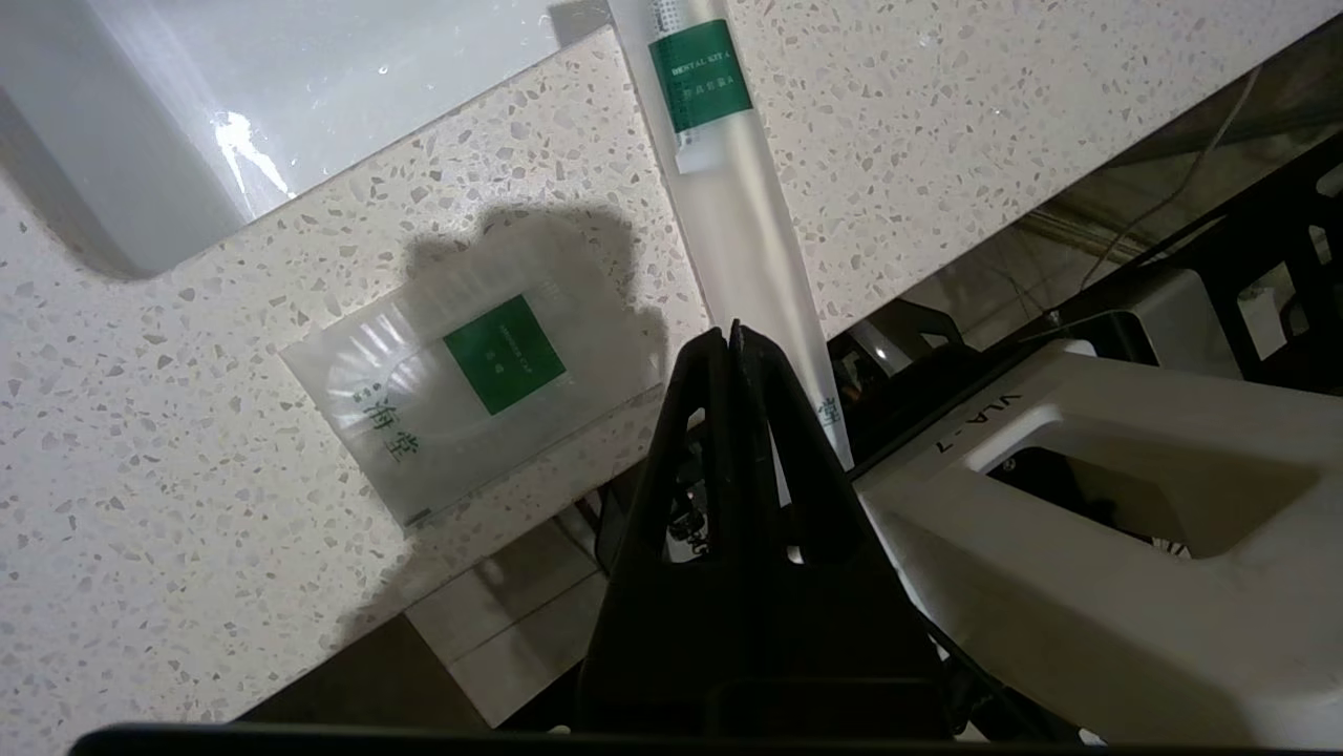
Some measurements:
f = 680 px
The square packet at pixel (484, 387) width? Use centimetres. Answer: The square packet at pixel (484, 387) is approximately 6.9 centimeters in width.
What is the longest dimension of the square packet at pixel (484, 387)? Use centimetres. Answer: At full length, the square packet at pixel (484, 387) measures close to 9.9 centimeters.
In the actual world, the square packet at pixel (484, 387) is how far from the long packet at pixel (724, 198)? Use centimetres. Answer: From the square packet at pixel (484, 387) to the long packet at pixel (724, 198) it is 10.0 centimeters.
